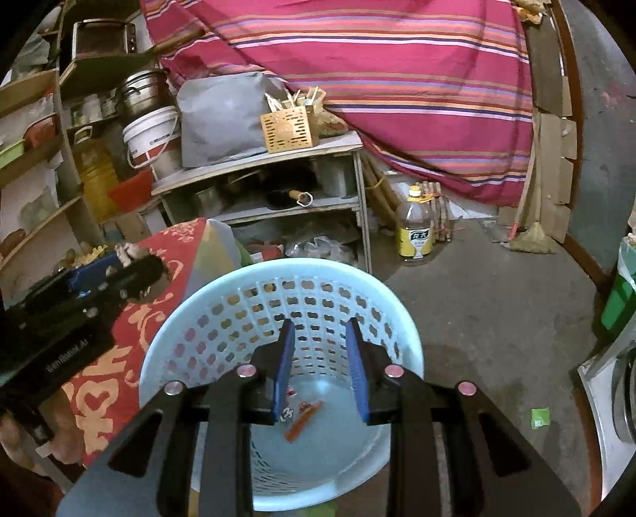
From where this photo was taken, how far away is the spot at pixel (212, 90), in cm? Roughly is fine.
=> 64 cm
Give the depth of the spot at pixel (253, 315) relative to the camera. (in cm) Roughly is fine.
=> 30 cm
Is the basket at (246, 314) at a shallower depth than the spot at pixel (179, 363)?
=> no
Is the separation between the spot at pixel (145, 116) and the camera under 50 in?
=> yes
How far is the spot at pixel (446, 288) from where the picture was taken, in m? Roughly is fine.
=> 0.87 m
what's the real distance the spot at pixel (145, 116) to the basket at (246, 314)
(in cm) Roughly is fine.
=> 104 cm
